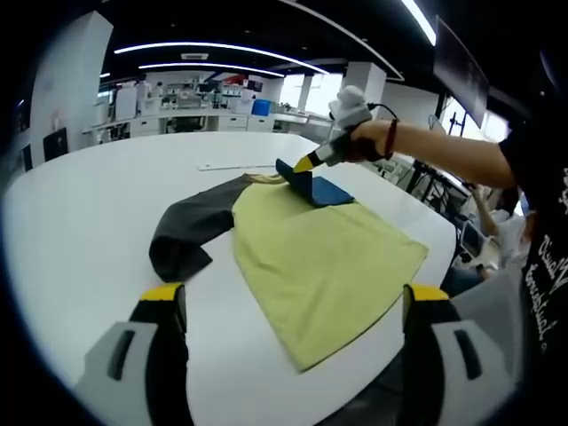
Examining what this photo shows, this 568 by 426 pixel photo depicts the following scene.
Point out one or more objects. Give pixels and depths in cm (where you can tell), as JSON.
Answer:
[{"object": "white tabletop", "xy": [80, 231]}, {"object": "garment", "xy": [329, 258], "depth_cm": 28.8}]

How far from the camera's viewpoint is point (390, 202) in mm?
553

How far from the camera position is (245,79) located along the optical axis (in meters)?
5.790

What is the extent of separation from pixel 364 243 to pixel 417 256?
136 millimetres

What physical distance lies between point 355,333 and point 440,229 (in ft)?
1.667

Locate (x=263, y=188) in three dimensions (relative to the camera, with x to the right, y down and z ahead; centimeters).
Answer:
(-7.0, -4.9, 44.1)

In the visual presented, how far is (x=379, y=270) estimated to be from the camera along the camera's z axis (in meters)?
0.282

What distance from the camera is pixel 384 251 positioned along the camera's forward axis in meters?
0.327

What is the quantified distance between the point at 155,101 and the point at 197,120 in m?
1.227

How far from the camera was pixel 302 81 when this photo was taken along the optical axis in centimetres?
571.9

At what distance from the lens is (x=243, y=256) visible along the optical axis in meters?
0.257

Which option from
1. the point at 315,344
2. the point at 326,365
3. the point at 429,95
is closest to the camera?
the point at 326,365

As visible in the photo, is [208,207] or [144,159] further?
[144,159]

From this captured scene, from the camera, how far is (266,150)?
0.768 meters

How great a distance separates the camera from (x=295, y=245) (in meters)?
0.301

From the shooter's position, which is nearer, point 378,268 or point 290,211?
point 378,268

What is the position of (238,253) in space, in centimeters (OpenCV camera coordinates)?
(-7.9, 6.4, 26.0)

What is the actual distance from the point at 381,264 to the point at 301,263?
5.77 inches
